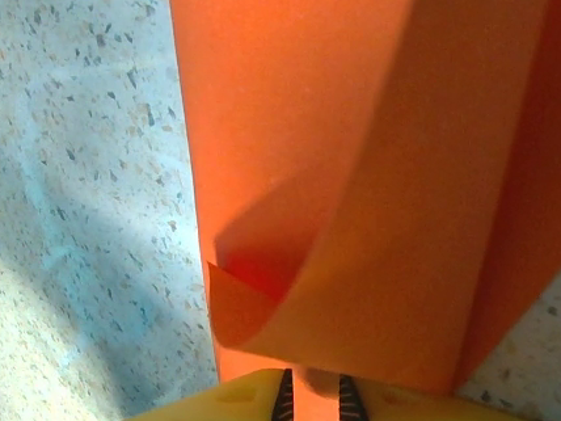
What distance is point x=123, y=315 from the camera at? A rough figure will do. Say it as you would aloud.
fifteen centimetres
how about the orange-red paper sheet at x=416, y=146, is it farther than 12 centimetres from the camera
no
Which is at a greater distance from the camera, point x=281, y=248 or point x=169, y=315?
point x=169, y=315
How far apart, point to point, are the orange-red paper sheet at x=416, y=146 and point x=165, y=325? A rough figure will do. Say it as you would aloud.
ten centimetres
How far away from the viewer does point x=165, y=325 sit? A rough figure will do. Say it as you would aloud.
fourteen centimetres
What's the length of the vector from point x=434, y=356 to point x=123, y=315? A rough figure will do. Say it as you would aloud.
eleven centimetres
